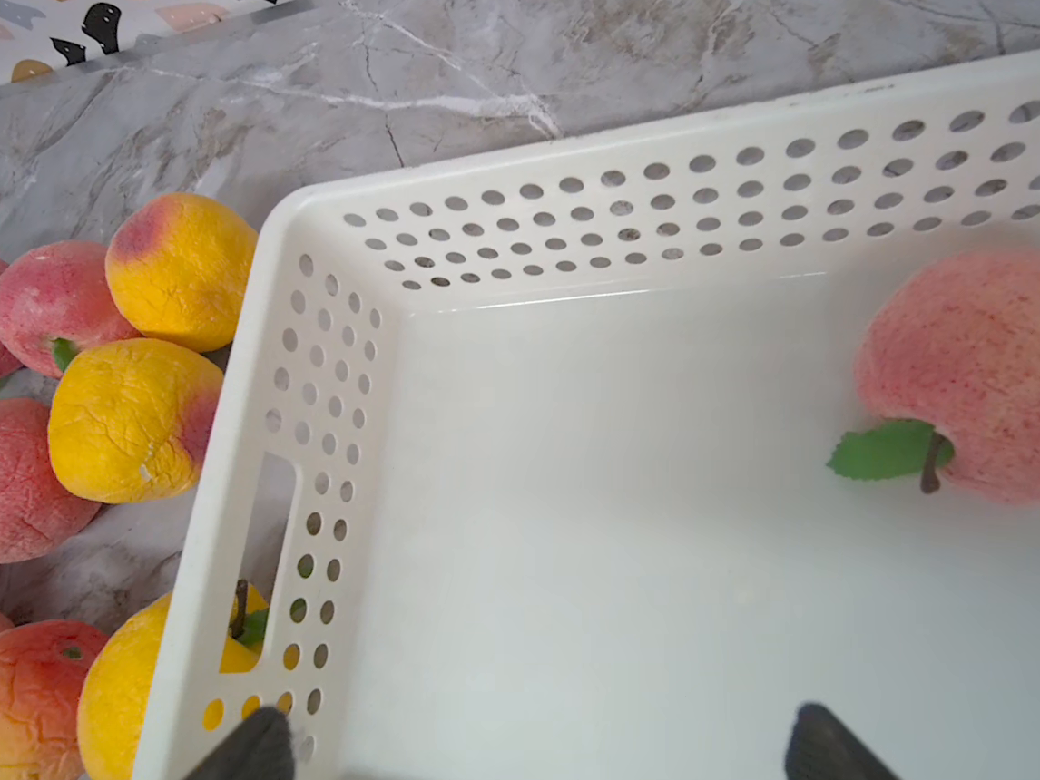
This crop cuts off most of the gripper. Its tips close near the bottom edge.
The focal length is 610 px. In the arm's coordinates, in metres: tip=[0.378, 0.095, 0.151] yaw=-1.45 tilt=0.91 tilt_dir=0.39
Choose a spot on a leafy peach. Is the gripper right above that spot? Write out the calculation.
Leafy peach: pixel (1021, 373)
Where the gripper would land: (668, 705)
Offset right in the image ≈ 0.102 m
Offset up in the image ≈ 0.074 m
Image right, in the arm's axes = (cos(yaw), sin(yaw)) = (cos(-1.45), sin(-1.45)) = (0.121, -0.993)
Image up, in the arm's axes = (-sin(yaw), cos(yaw)) = (0.993, 0.121)
Move = offset right × image right + offset up × image up = 0.102 × (0.121, -0.993) + 0.074 × (0.993, 0.121) = (0.086, -0.092) m
Goal = tip + move = (0.378, 0.095) + (0.086, -0.092) = (0.464, 0.003) m
Distance to move = √(0.086² + (-0.092)²) = 0.126 m
Lined up (within 0.02 m)? 0.126 ≥ 0.02, so no
